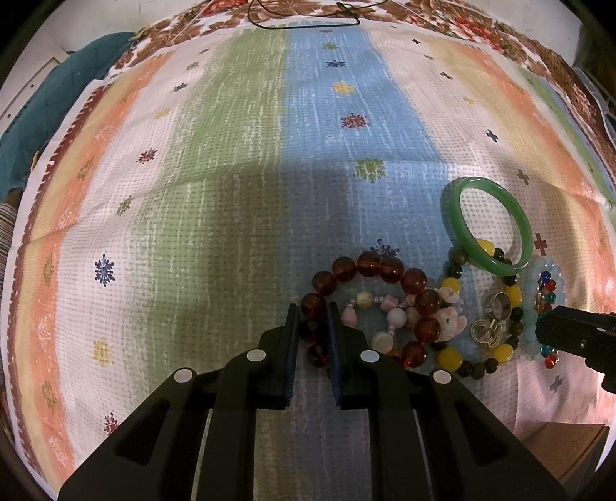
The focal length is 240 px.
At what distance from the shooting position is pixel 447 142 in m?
0.151

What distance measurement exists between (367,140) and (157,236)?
160 millimetres

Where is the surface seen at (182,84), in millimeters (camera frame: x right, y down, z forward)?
(-160, -211, 204)

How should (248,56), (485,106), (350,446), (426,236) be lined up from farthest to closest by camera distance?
(248,56) → (485,106) → (426,236) → (350,446)

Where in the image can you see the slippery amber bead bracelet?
(370,305)

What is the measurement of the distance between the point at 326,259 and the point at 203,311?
0.240 feet

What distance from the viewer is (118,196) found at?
14.9cm

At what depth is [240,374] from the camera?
0.066 metres

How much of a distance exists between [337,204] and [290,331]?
3.09 inches

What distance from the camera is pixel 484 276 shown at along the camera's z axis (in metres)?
0.117

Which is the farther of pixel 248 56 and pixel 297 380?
pixel 248 56

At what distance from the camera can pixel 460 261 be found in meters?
0.118

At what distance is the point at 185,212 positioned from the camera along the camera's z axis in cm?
13.7

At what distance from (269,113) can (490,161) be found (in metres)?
0.189

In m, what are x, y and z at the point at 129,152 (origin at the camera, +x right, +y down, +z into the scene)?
(-0.184, -0.103, 0.170)

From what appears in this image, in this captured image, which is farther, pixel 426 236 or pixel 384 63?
pixel 384 63

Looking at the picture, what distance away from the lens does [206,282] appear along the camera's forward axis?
123 millimetres

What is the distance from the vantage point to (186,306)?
118 millimetres
